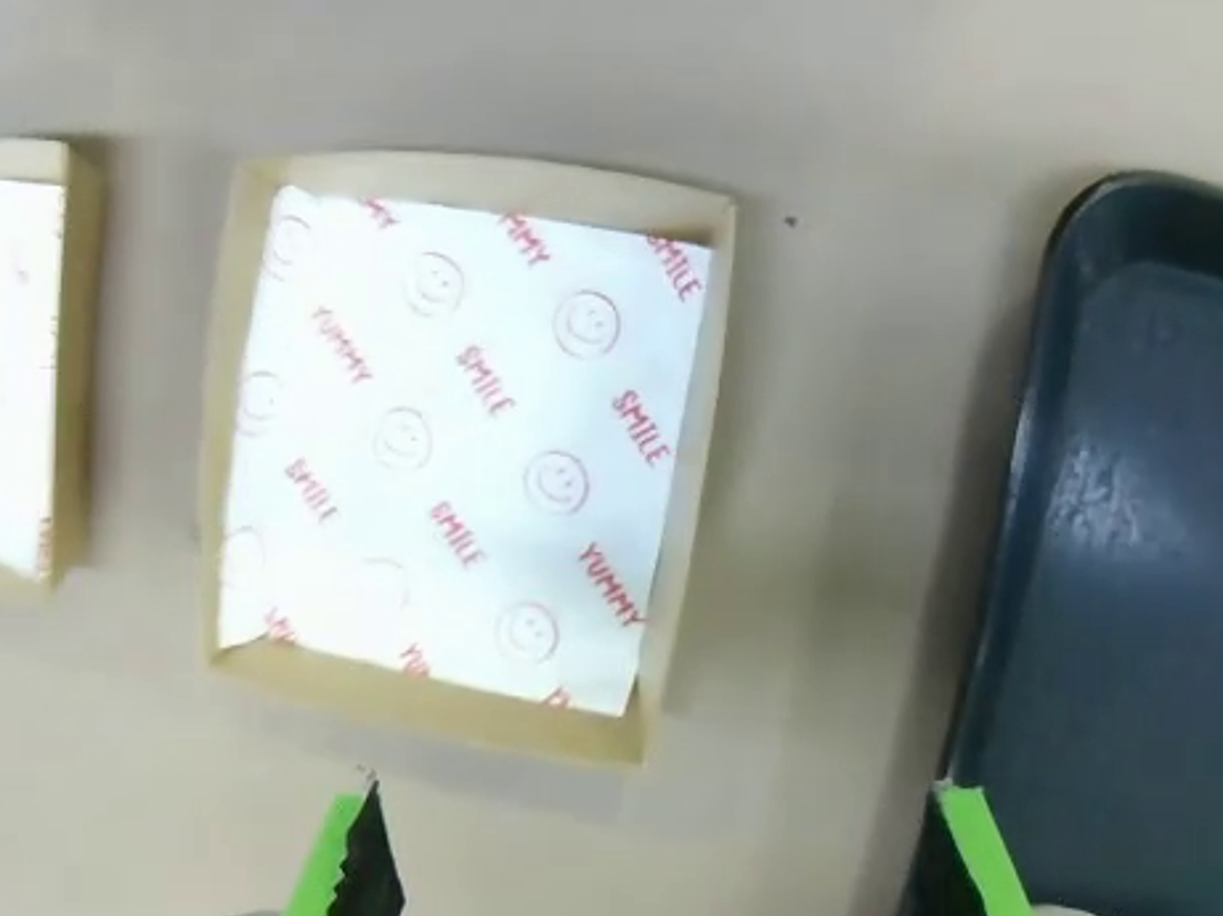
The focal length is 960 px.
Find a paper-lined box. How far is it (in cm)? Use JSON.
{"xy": [462, 447], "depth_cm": 26.2}
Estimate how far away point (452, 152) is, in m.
0.245
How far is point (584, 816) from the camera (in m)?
0.282
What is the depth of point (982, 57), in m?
0.219
